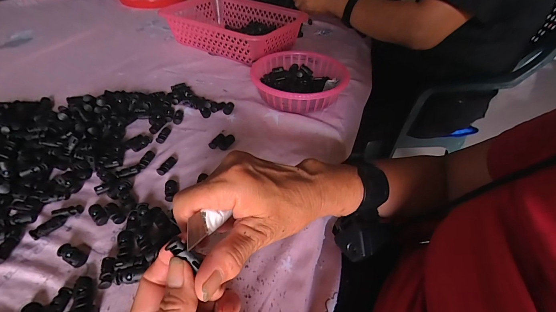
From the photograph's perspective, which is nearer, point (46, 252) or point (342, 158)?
point (46, 252)

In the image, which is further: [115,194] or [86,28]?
[86,28]

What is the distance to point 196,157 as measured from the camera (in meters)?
0.386

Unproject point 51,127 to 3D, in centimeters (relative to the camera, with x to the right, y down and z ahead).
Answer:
(-30.9, -3.9, 37.4)

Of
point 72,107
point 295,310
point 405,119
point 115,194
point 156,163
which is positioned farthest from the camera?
point 405,119

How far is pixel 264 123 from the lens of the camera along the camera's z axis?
44.3cm

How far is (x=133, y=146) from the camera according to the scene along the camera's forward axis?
1.281 feet

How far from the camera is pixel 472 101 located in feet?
2.095

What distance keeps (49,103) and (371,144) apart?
26.31 inches

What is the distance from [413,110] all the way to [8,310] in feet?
2.317

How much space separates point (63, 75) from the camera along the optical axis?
53.0 centimetres

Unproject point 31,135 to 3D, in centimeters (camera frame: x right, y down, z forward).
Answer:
(-32.7, -2.7, 36.5)

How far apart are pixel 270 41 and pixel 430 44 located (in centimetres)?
33.5

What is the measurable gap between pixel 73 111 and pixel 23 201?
144 millimetres

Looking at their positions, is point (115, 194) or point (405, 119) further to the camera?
point (405, 119)

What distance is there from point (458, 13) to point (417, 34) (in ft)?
0.266

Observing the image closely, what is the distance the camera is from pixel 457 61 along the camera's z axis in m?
0.587

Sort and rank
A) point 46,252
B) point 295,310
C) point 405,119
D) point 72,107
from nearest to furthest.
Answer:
1. point 295,310
2. point 46,252
3. point 72,107
4. point 405,119

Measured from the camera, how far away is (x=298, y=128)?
0.436 m

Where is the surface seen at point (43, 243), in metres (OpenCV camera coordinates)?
(-0.239, 0.090, 0.280)

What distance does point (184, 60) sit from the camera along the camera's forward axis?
598 millimetres

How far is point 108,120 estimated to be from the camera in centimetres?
40.5

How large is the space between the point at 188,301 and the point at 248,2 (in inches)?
26.96
